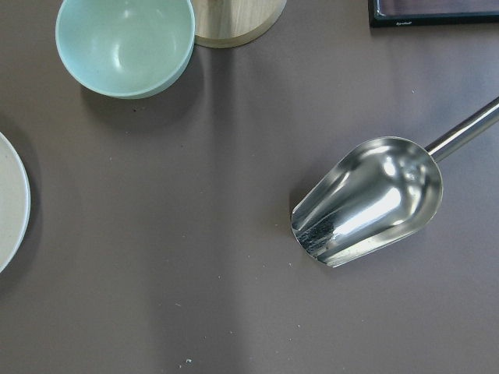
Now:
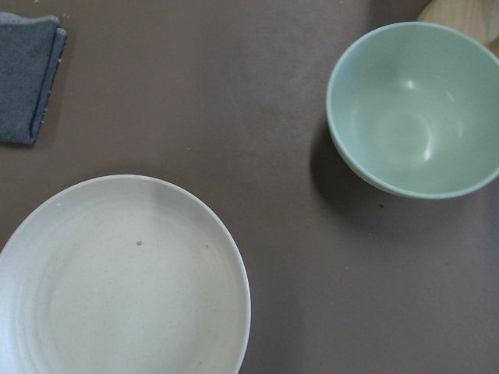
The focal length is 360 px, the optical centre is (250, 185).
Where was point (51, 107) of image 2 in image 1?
out of view
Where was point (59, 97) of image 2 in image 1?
out of view
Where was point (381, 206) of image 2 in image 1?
[135, 111]
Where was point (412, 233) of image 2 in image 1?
[156, 127]
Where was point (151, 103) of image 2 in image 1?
out of view
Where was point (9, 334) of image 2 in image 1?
out of view
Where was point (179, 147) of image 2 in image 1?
out of view
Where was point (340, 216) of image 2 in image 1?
[106, 123]
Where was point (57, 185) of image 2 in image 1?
out of view
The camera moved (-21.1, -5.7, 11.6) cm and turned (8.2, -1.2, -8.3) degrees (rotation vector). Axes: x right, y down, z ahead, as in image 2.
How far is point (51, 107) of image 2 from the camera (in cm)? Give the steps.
Same point in image 1: out of view, so can't triangulate
Depth ≈ 31.9 cm
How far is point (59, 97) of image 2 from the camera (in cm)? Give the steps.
Same point in image 1: out of view, so can't triangulate
Depth ≈ 32.1 cm
